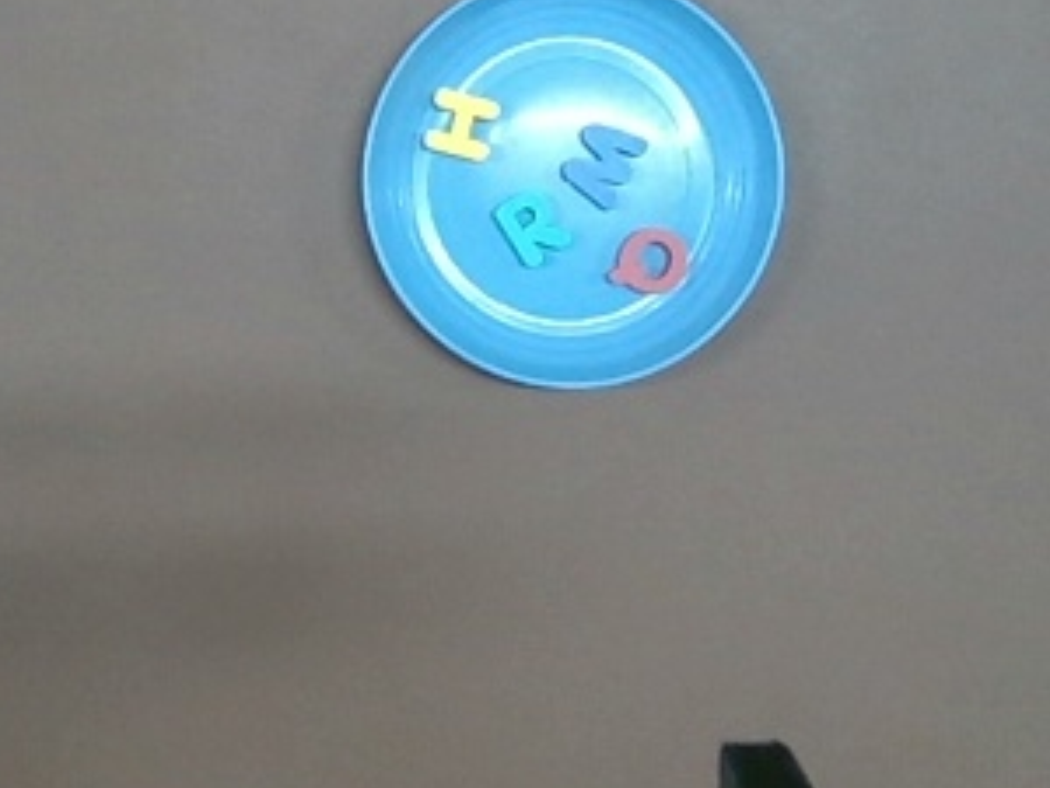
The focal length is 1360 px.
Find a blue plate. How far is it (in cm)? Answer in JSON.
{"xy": [572, 176], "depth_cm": 65.3}
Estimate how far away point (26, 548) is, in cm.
67.5
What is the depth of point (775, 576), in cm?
66.6
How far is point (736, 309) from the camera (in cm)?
65.9
